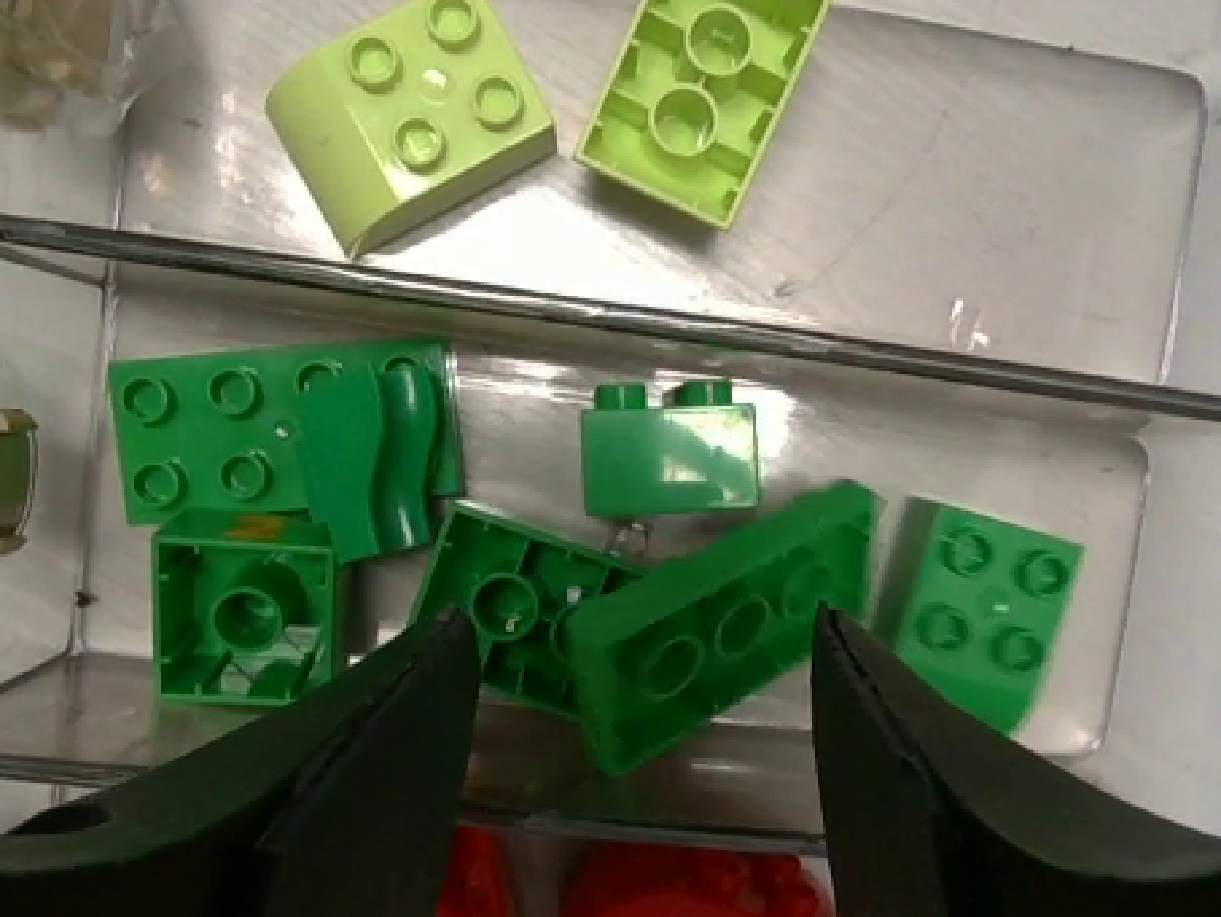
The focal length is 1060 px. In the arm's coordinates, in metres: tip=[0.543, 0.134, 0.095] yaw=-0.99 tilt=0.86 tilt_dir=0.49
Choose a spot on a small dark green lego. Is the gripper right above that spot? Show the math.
Small dark green lego: at (974, 587)
Where the gripper would land: (631, 605)
Error right in the picture ~ 0.068 m
Error up in the picture ~ 0.002 m
Picture right, in the arm's axes = (cos(yaw), sin(yaw)) = (cos(-0.99), sin(-0.99)) = (0.549, -0.836)
Picture up, in the arm's axes = (-sin(yaw), cos(yaw)) = (0.836, 0.549)
Move = error right * picture right + error up * picture up = 0.068 * (0.549, -0.836) + 0.002 * (0.836, 0.549) = (0.039, -0.056) m
New position = tip + move = (0.543, 0.134) + (0.039, -0.056) = (0.582, 0.078) m
Length of the move = sqrt(0.039**2 + (-0.056)**2) = 0.068 m
Lined up (within 0.02 m)? 0.068 >= 0.02, so no
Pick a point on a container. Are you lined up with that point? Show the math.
Container: at (1090, 138)
Where the gripper would land: (631, 605)
Error right in the picture ~ 0.100 m
Error up in the picture ~ 0.096 m
Picture right, in the arm's axes = (cos(yaw), sin(yaw)) = (cos(-0.99), sin(-0.99)) = (0.549, -0.836)
Picture up, in the arm's axes = (-sin(yaw), cos(yaw)) = (0.836, 0.549)
Move = error right * picture right + error up * picture up = 0.100 * (0.549, -0.836) + 0.096 * (0.836, 0.549) = (0.135, -0.031) m
New position = tip + move = (0.543, 0.134) + (0.135, -0.031) = (0.678, 0.103) m
Length of the move = sqrt(0.135**2 + (-0.031)**2) = 0.139 m
Lined up (within 0.02 m)? 0.139 >= 0.02, so no
